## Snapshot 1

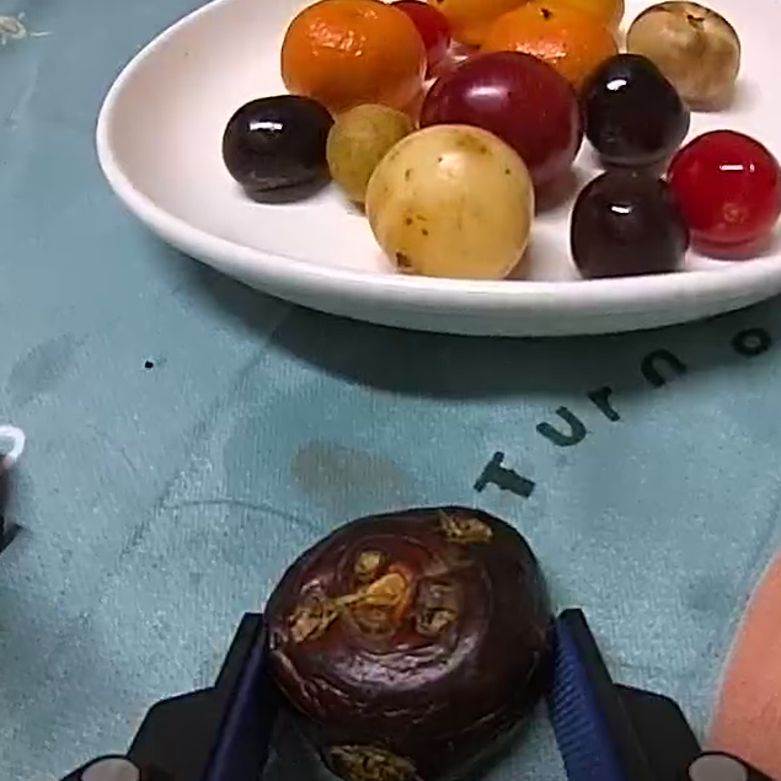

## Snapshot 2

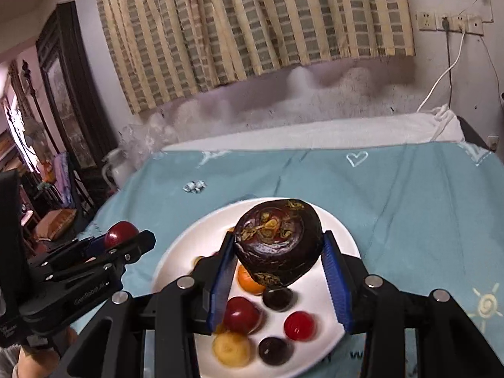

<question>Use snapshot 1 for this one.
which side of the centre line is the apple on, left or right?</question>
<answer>right</answer>
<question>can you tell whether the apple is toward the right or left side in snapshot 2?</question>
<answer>left</answer>
